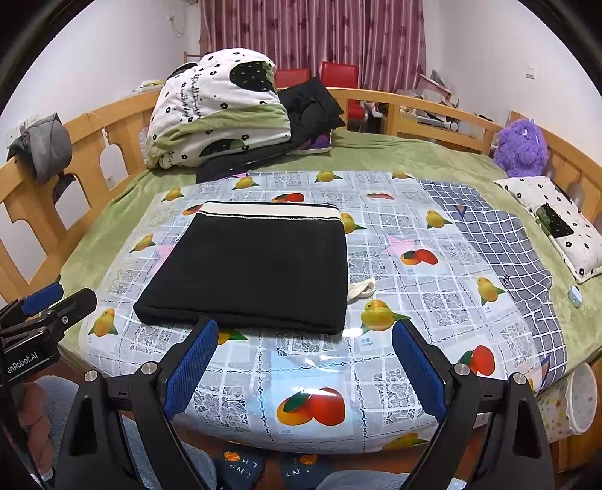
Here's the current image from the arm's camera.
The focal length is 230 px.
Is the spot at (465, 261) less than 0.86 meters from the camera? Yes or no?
Yes.
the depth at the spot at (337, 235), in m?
0.395
